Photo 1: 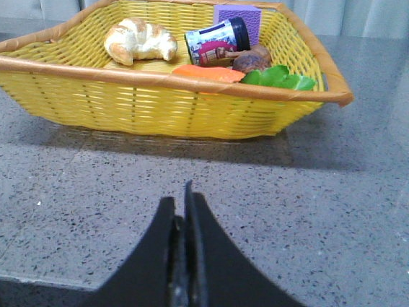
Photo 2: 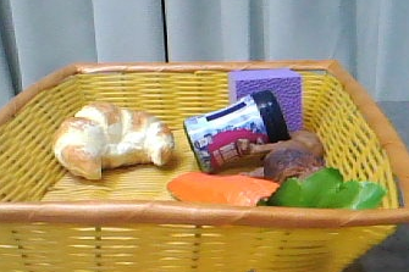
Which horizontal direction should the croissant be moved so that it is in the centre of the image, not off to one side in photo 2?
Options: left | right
right
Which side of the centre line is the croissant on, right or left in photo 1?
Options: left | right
left
